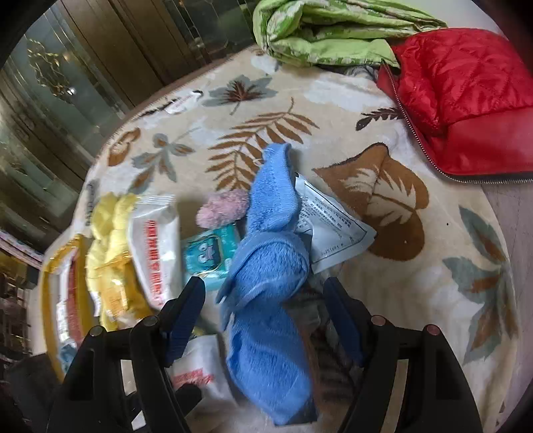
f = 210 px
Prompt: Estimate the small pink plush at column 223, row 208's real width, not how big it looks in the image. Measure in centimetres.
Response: 3.0 centimetres

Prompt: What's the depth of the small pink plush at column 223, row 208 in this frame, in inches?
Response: 6.7 inches

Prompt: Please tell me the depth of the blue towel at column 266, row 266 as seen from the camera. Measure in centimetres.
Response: 12.1 centimetres

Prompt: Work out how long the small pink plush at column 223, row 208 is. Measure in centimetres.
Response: 5.0 centimetres

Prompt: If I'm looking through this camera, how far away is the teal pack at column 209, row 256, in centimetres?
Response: 17.4 centimetres

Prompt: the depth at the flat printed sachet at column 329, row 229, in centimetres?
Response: 15.5 centimetres

